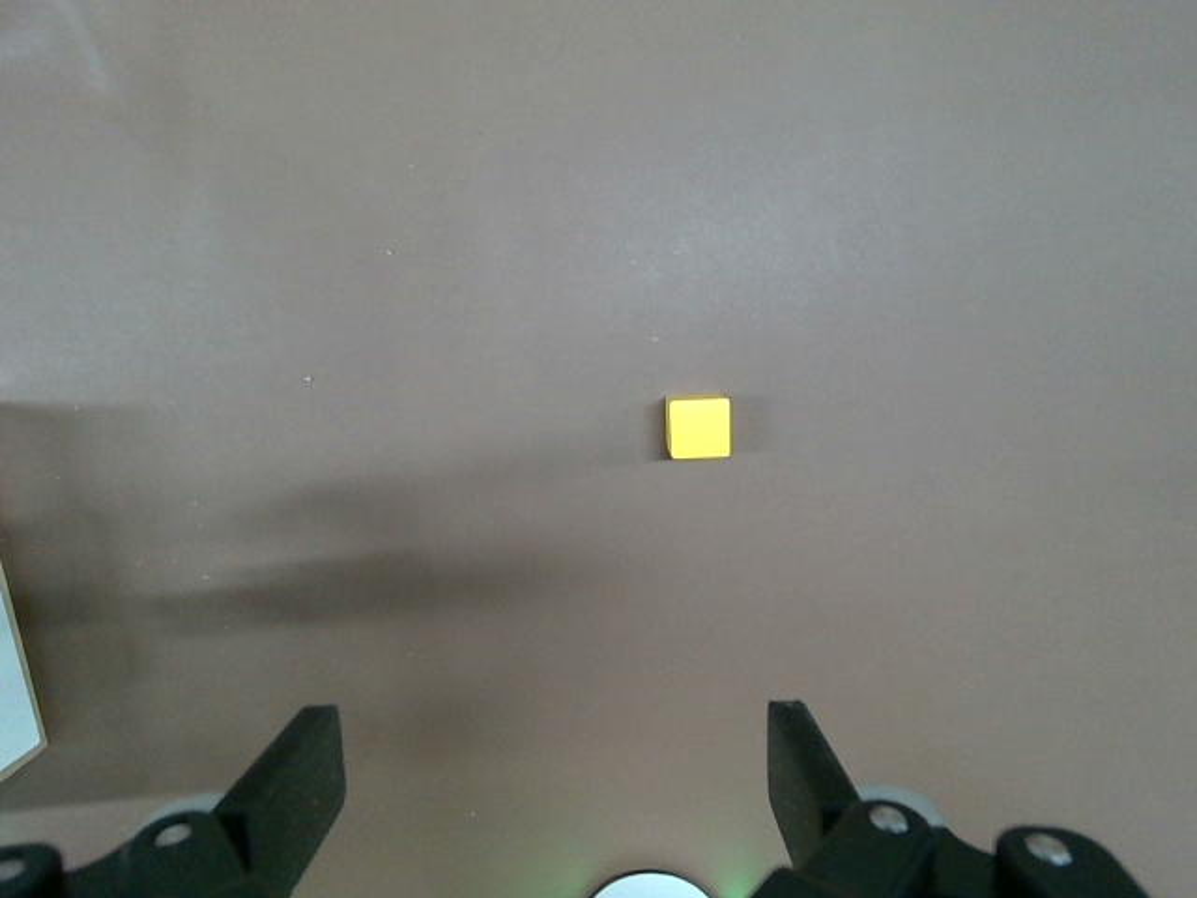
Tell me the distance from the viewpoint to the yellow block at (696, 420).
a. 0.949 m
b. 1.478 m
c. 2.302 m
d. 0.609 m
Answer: d.
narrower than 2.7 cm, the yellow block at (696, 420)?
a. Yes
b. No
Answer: b.
